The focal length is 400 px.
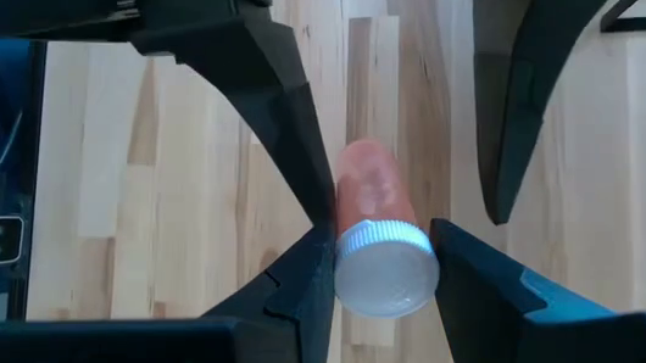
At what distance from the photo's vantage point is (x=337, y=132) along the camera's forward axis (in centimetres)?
34.1

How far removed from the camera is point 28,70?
0.419m

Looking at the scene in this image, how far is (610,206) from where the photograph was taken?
0.287 metres

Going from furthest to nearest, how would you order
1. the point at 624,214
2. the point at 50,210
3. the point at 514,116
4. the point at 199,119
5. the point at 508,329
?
1. the point at 50,210
2. the point at 199,119
3. the point at 624,214
4. the point at 514,116
5. the point at 508,329

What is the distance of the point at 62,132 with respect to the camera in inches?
16.06

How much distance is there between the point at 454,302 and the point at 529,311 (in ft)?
0.087

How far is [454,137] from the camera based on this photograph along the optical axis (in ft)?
1.041

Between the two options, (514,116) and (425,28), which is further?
(425,28)

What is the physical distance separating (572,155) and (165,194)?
0.353 m

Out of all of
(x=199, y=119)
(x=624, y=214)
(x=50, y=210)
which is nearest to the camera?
(x=624, y=214)

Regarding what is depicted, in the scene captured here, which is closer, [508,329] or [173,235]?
[508,329]

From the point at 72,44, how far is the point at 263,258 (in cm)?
29.6

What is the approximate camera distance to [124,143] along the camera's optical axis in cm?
39.1

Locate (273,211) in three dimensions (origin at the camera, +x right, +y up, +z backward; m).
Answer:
(-0.043, -0.026, -0.352)

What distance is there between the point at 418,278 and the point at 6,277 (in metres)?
0.427

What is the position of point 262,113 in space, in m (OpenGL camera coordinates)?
(-0.015, 0.018, -0.103)

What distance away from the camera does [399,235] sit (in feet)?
0.297

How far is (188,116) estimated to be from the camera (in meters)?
0.376

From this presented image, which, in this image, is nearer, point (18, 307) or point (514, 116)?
point (514, 116)

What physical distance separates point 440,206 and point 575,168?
10.8 cm

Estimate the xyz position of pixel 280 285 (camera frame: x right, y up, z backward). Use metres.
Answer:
(-0.007, -0.018, -0.069)

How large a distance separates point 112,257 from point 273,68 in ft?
1.185

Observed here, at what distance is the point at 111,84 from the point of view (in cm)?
39.7
